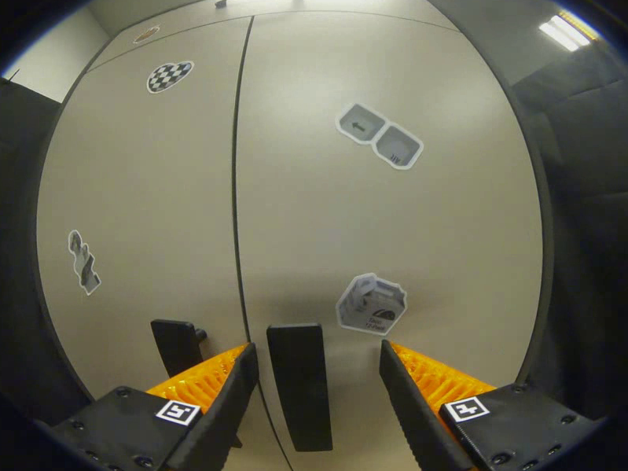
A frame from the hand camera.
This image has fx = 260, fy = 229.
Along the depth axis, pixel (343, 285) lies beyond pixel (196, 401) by 84 mm.
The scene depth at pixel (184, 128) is 160 mm.
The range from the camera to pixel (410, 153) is 160 mm.
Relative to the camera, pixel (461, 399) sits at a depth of 67 mm.
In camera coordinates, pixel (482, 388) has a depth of 70 mm.
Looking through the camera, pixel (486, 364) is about 154 mm away.
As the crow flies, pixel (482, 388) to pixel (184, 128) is 258 mm.
